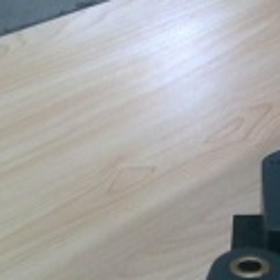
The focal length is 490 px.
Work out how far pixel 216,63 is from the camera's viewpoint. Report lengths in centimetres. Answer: approx. 37.7 cm
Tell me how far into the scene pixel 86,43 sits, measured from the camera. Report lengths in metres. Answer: approx. 0.406 m
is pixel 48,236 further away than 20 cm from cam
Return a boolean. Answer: true
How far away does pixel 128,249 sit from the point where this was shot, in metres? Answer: approx. 0.268 m
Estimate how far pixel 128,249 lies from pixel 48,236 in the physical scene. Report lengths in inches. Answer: approx. 1.8 in
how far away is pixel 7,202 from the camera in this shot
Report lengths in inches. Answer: approx. 11.8 in
